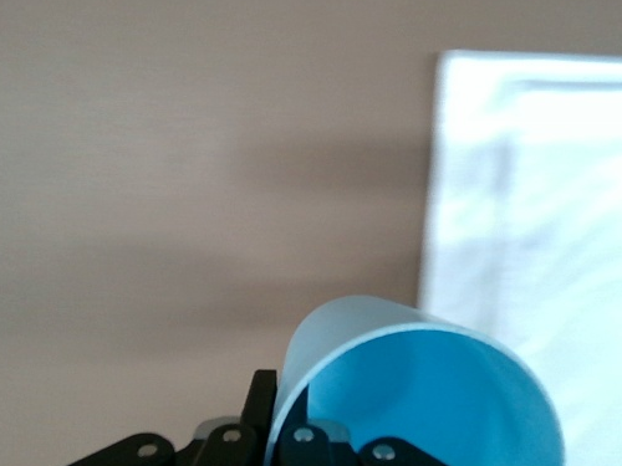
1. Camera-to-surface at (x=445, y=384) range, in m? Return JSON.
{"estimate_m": 0.182}
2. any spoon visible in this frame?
no, no spoon visible
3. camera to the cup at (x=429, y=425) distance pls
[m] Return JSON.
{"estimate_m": 0.183}
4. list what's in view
blue cup, white cloth-like sheet, black gripper fingers
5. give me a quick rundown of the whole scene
A light blue cup is at the bottom with its open end visible, right by the black gripper fingers. Behind it is a plain beige-brown surface with soft shadows. A blurry white sheet that looks like cloth is on the right.
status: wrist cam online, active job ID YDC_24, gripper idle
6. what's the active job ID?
YDC_24
